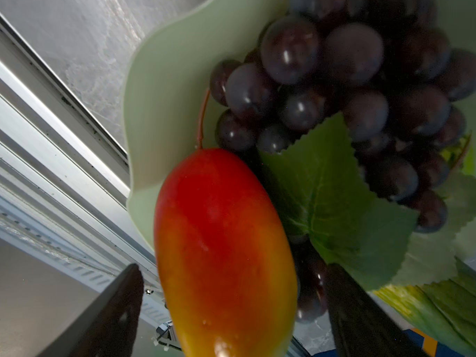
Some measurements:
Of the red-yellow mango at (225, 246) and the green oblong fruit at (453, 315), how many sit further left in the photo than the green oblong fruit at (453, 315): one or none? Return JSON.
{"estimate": "one"}
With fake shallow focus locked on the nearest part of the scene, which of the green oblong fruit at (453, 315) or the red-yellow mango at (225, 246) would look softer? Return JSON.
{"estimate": "the green oblong fruit"}
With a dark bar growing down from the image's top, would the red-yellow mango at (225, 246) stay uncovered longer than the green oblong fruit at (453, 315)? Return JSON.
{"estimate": "no"}
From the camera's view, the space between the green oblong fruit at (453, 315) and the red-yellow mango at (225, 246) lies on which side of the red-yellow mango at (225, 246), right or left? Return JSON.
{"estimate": "right"}
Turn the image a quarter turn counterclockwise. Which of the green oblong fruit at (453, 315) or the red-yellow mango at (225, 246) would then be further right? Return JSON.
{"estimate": "the green oblong fruit"}
